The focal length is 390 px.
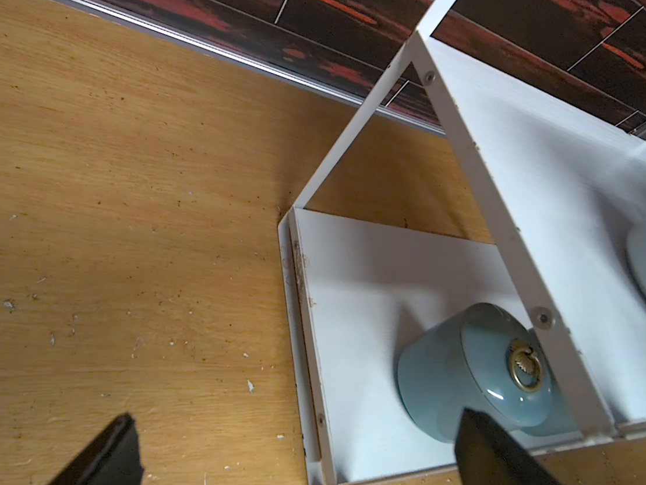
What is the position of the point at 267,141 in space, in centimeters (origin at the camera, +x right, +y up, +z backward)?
(-6.2, 10.5, -42.3)

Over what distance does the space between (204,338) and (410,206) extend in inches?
12.09

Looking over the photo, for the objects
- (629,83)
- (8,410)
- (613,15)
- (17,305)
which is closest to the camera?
(8,410)

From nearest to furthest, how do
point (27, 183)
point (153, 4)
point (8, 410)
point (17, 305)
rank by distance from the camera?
point (8, 410) < point (17, 305) < point (27, 183) < point (153, 4)

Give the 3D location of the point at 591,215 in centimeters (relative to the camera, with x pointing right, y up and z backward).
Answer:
(13.3, 1.4, -20.6)

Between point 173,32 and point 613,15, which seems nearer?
point 173,32

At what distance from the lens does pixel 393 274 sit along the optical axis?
36.7 cm

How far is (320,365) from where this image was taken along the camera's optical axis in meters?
0.29

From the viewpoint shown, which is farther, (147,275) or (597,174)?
(147,275)

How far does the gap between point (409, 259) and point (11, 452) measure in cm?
32.2

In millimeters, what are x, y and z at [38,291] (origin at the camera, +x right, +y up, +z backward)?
(-186, -30, -244)

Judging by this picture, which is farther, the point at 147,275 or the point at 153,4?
the point at 153,4

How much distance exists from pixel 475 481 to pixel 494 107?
0.18m

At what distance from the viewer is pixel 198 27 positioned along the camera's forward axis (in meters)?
0.45

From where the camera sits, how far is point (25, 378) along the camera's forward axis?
22.2cm

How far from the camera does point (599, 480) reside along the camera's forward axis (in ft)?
1.43

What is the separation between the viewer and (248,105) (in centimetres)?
43.8

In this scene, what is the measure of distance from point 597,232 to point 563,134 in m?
0.07

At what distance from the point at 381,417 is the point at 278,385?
0.251 ft

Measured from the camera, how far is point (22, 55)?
1.045ft

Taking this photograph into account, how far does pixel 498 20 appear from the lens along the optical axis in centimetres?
50.8

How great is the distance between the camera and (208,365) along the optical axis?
282 mm

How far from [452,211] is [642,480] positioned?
1.094 feet
